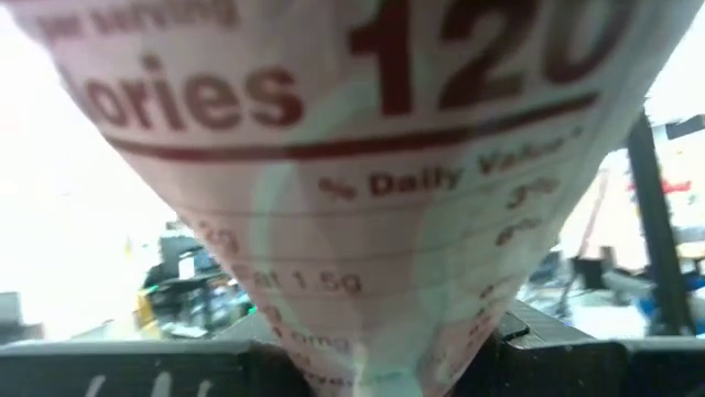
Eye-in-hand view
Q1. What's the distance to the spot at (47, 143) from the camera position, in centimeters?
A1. 366.8

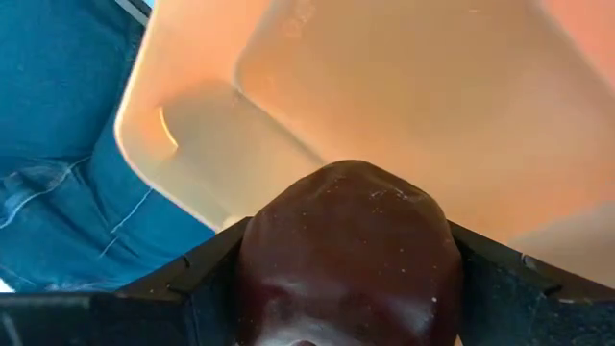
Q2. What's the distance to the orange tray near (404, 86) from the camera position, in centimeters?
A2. 13.4

